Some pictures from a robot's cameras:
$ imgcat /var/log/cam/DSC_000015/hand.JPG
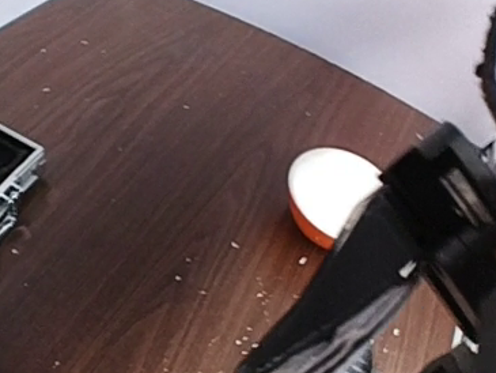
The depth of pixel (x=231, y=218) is 45.2 cm.
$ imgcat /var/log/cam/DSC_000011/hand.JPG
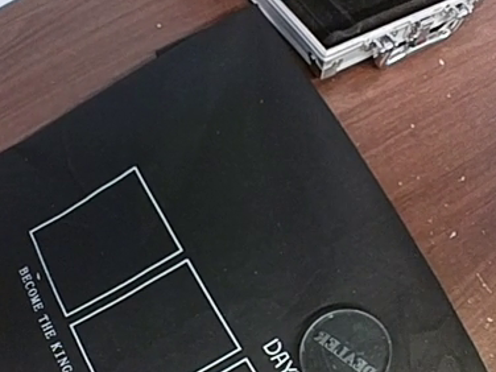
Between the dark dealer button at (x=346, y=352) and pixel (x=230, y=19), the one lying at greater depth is pixel (x=230, y=19).
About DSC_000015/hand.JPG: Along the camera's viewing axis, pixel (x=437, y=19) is 62.1 cm out.
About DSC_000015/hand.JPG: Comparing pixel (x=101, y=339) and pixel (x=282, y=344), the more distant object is pixel (x=101, y=339).
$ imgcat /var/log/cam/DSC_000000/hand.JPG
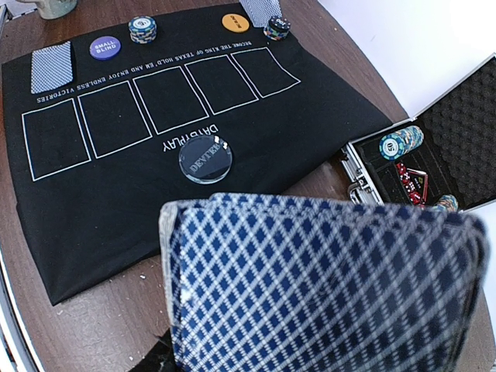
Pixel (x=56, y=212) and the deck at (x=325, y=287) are 27.1 cm apart.
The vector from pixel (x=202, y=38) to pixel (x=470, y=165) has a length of 49.7 cm.
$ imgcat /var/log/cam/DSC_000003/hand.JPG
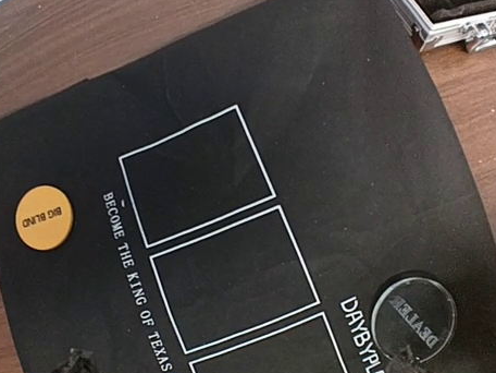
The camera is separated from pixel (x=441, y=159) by 24.1 cm.
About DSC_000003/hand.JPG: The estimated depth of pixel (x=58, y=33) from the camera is 29.8 cm.
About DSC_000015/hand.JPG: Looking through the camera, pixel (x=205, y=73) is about 59.3 cm away.
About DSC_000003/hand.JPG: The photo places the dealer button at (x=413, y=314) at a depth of 22.2 cm.
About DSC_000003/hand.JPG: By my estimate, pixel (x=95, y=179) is 25.5 cm from the camera.
